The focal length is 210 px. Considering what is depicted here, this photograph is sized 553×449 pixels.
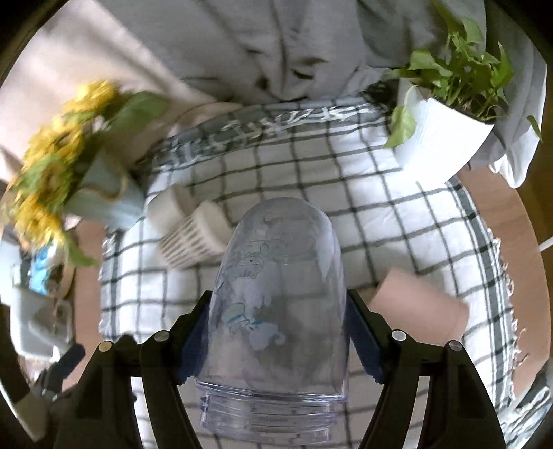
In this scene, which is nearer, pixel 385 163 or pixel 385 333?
pixel 385 333

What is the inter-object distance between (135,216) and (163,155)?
0.439 feet

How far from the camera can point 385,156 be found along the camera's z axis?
0.30 metres

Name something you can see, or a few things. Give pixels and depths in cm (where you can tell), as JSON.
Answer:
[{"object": "clear plastic cup", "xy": [280, 297]}, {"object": "pink cup", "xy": [418, 307], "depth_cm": 16.3}]

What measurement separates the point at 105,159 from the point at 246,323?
1.107 feet

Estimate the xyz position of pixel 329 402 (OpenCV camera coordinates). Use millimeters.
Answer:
(22, 71, 69)

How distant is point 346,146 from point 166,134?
13.75 inches

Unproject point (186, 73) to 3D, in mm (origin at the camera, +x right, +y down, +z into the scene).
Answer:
(-172, -304, 280)

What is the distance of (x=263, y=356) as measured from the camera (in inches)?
3.04

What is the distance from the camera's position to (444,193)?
0.849 ft

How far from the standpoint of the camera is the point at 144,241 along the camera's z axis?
12.97 inches

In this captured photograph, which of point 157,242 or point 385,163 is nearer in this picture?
point 385,163

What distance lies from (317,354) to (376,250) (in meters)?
0.21

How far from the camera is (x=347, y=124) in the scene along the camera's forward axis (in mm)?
335

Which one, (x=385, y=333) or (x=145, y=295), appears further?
(x=145, y=295)

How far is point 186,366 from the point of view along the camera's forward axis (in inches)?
2.58

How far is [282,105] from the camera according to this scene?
329 mm

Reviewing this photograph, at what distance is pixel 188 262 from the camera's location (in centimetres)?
25.9
